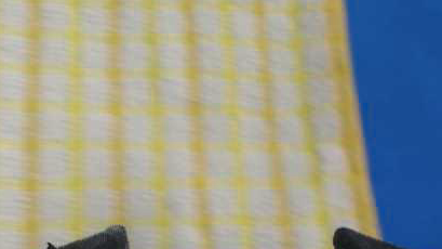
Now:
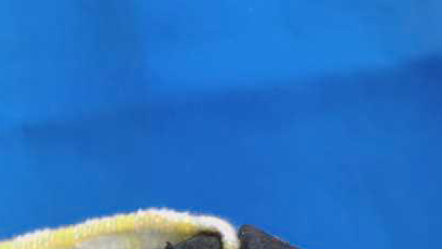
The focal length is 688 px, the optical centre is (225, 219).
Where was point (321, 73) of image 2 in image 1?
out of view
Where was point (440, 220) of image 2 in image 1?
out of view
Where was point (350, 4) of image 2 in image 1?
out of view
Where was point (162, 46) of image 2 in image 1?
out of view
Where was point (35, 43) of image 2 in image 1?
out of view
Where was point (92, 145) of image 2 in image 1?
out of view
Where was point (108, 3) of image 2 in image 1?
out of view
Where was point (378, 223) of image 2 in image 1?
out of view
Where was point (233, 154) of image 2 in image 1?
out of view
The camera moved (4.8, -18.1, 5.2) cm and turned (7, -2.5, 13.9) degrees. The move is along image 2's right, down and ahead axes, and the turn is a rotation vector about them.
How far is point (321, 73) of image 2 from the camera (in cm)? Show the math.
In image 1: out of view, so can't triangulate
Depth ≈ 30.0 cm
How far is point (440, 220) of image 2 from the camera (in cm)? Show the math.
In image 1: out of view, so can't triangulate
Depth ≈ 27.4 cm
